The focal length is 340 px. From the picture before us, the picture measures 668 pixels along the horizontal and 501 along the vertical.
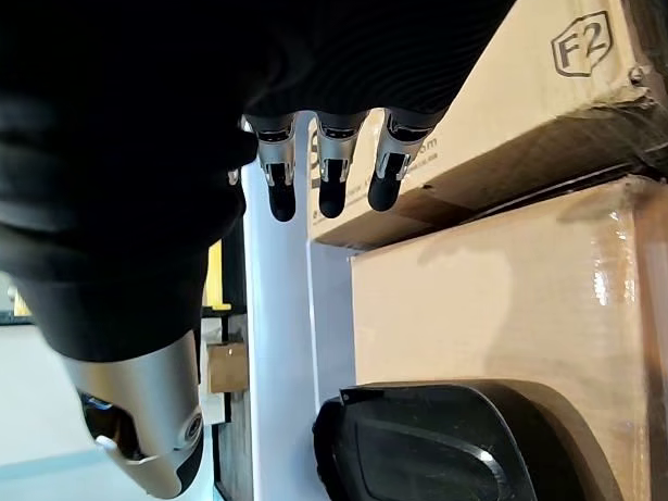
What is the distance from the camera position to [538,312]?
0.233 m

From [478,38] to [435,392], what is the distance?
0.840 feet

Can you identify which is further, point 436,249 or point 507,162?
point 436,249

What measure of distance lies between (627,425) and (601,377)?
26 millimetres

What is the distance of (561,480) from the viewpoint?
204 millimetres

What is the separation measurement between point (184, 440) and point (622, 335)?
22.6 centimetres

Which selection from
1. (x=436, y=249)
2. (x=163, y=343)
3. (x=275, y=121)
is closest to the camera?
(x=163, y=343)

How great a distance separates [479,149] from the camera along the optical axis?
22.6 cm

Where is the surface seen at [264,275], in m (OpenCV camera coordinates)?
(-0.086, 0.031, 0.412)

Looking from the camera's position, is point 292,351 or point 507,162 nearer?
point 507,162

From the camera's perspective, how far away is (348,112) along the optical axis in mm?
88

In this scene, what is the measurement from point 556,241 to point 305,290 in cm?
27.3

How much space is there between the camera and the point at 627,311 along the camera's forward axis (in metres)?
0.193

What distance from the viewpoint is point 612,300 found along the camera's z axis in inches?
7.85

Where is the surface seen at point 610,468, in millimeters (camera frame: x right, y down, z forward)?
(157, 124, 196)

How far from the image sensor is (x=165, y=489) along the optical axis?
80 mm

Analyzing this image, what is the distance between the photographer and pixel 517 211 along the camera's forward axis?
0.251 meters

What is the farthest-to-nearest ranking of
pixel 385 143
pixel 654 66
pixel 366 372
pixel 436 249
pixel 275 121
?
1. pixel 366 372
2. pixel 436 249
3. pixel 654 66
4. pixel 385 143
5. pixel 275 121

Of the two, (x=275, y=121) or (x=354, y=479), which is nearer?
(x=275, y=121)

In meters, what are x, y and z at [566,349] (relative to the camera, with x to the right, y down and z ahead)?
(0.143, 0.061, 0.218)

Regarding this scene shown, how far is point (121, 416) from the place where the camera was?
0.066m

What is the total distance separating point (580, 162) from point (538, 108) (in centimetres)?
6.0

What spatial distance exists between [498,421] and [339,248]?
0.261 m
